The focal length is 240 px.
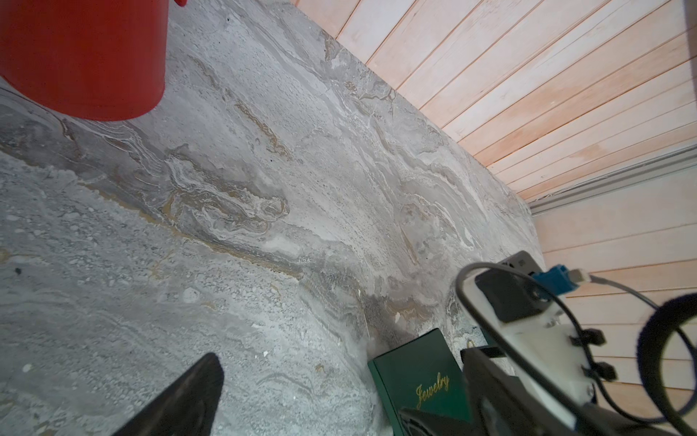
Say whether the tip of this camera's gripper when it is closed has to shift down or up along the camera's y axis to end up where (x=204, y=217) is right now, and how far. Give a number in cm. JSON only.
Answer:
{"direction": "up", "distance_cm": 5.5}

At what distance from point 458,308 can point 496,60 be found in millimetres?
389

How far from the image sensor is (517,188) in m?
0.697

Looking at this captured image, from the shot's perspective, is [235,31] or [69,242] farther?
[235,31]

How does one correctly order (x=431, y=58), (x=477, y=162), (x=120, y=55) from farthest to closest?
1. (x=477, y=162)
2. (x=431, y=58)
3. (x=120, y=55)

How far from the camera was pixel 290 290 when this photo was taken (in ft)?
0.713

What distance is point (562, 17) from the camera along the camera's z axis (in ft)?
1.182

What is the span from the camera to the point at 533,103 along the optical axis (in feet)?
1.561

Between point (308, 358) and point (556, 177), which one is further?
point (556, 177)

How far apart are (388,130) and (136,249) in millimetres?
343

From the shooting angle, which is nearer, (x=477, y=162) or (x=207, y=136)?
(x=207, y=136)

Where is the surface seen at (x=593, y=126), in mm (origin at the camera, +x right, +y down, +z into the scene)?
(529, -190, 513)

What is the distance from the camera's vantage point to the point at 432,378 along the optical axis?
0.781ft

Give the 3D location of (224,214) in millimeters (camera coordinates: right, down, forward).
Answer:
(-97, -6, 203)

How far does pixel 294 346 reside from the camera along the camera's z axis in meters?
0.206

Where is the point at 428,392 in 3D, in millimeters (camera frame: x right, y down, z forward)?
(81, 149, 229)

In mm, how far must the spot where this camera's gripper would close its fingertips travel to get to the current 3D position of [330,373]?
144

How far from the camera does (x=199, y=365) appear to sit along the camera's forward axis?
84mm

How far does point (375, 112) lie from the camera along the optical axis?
38.1cm

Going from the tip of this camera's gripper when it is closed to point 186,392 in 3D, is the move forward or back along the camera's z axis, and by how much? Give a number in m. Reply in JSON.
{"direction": "back", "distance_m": 0.022}

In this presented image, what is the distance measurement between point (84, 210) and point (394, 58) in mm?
437

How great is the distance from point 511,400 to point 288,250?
0.188 metres

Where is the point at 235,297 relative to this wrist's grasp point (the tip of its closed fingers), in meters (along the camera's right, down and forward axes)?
(-0.083, 0.003, 0.095)

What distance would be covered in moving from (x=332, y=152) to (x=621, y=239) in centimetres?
78.0

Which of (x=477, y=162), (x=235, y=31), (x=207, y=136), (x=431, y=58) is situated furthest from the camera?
(x=477, y=162)

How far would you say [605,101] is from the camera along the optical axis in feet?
1.527

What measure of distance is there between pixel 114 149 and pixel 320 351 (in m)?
0.214
